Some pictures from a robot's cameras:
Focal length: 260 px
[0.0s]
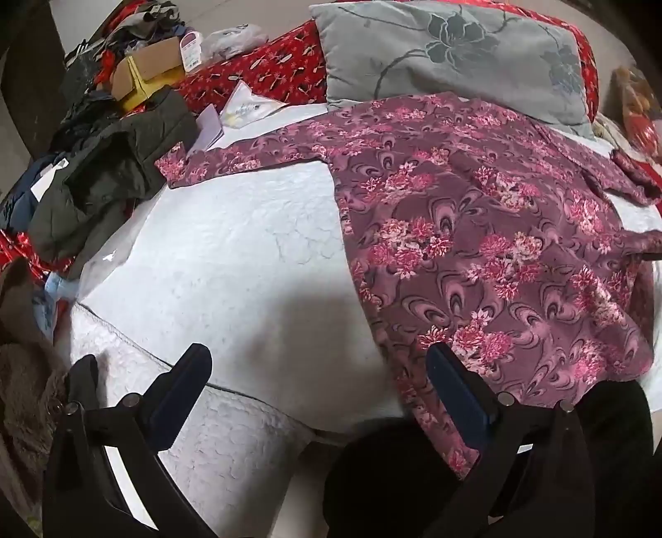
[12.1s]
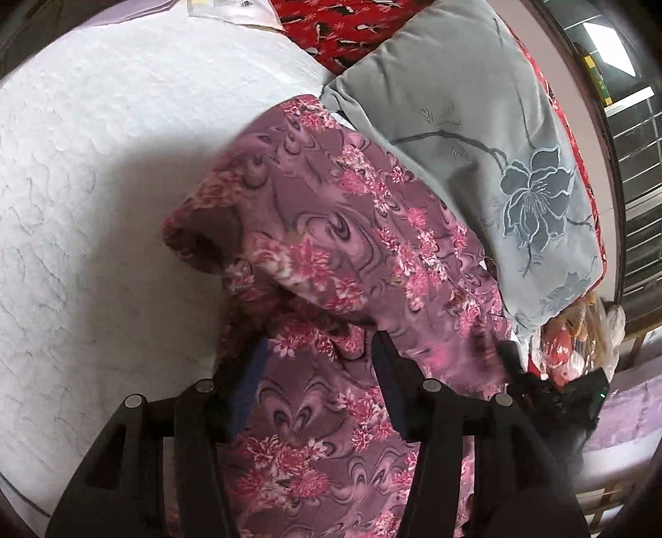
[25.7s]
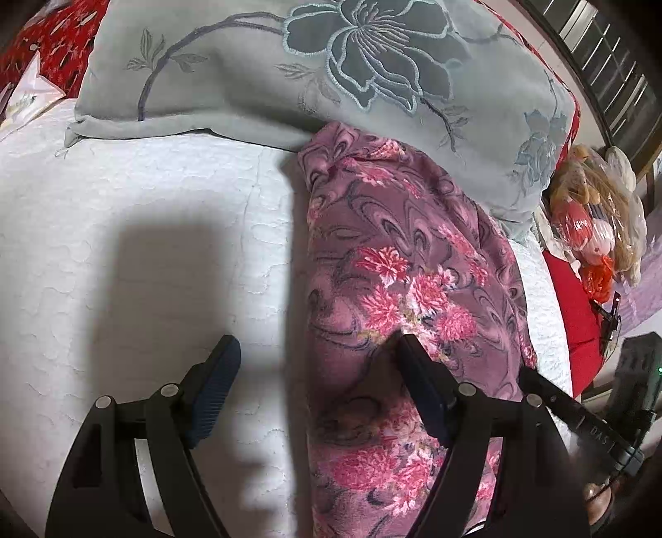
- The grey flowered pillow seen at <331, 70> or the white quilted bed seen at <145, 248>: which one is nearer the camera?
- The white quilted bed.
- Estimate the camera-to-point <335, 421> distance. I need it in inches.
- ~3.4 inches.
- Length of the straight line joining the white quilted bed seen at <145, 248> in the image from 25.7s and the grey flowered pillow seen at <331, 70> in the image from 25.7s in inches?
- ~7.3 inches.
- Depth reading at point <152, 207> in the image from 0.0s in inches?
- ~14.9 inches.
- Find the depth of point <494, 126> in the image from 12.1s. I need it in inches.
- ~8.0 inches.
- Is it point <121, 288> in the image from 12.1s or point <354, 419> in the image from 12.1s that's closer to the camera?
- Point <121, 288> in the image from 12.1s.
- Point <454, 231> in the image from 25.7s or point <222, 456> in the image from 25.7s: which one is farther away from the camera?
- Point <454, 231> in the image from 25.7s.
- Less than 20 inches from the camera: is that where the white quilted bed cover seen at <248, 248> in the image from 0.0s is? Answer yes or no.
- Yes.
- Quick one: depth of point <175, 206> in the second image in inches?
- ~4.8 inches.
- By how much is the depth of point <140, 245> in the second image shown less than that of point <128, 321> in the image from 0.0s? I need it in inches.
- 7.1 inches.
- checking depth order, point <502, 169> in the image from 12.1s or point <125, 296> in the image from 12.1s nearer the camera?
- Point <125, 296> in the image from 12.1s.
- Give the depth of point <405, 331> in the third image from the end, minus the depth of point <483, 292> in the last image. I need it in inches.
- 1.5 inches.
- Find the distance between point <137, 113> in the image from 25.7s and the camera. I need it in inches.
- ~6.0 inches.
